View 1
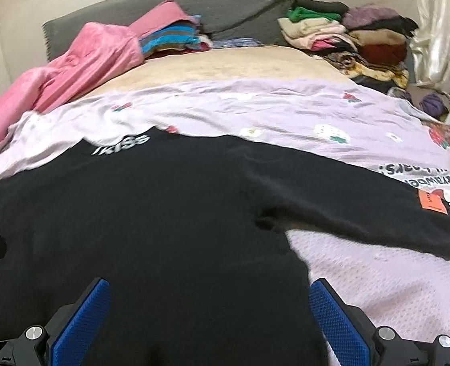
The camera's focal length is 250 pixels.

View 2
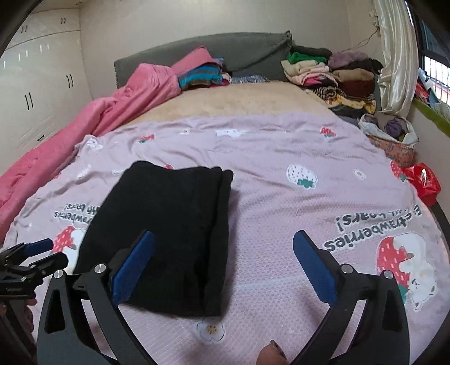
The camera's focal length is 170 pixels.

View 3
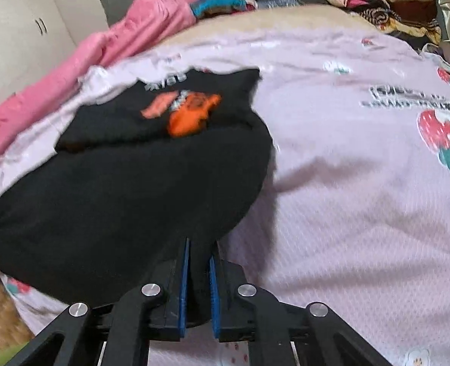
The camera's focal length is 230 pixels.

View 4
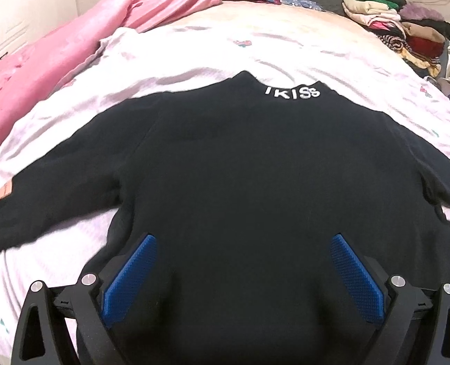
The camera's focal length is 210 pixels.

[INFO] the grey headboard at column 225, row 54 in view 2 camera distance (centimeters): 145.6
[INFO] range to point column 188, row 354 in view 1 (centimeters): 13.1
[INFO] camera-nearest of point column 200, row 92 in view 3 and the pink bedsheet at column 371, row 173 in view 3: pink bedsheet at column 371, row 173 in view 3
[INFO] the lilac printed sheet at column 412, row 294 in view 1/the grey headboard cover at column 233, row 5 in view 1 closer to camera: lilac printed sheet
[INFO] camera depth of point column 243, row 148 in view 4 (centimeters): 22.0
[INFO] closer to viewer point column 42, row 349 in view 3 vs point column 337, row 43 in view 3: point column 42, row 349 in view 3
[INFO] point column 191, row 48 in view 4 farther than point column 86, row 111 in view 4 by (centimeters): 11.6
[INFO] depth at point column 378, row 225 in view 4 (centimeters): 17.6
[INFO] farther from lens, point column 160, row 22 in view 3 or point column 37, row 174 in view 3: point column 160, row 22 in view 3
